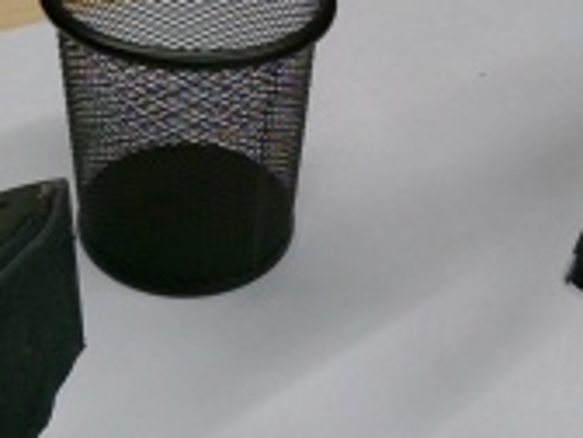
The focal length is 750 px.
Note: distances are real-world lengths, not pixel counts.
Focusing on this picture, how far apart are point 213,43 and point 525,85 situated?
0.195 m

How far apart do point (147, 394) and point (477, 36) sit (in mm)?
297

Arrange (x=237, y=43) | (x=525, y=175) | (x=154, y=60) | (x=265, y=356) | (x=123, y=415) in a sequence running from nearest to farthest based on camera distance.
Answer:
1. (x=154, y=60)
2. (x=123, y=415)
3. (x=265, y=356)
4. (x=237, y=43)
5. (x=525, y=175)

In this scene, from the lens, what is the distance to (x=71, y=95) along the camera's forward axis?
0.235 metres

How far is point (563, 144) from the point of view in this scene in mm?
360

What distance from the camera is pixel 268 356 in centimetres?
25.0

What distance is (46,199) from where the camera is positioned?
0.093 metres

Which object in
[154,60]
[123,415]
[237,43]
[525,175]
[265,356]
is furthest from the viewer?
[525,175]

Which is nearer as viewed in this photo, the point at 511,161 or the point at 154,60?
the point at 154,60

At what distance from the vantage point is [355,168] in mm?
330

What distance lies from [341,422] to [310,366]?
23mm

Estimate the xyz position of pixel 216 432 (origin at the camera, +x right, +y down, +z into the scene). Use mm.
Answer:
(-22, 64, 227)

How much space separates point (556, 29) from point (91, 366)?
34.9 centimetres

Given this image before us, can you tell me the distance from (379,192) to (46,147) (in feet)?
0.469

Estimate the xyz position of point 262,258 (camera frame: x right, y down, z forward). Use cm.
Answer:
(-1.0, 1.4, 27.2)

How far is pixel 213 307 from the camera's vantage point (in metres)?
0.264

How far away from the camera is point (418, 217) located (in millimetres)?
310

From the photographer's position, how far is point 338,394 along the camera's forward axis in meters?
0.241

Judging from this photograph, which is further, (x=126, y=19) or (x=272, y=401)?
(x=126, y=19)

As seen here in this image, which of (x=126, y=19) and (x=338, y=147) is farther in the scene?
(x=338, y=147)

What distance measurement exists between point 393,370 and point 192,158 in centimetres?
9.7

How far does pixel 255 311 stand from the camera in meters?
0.265

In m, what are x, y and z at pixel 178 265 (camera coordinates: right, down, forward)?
(-0.038, 0.016, 0.258)
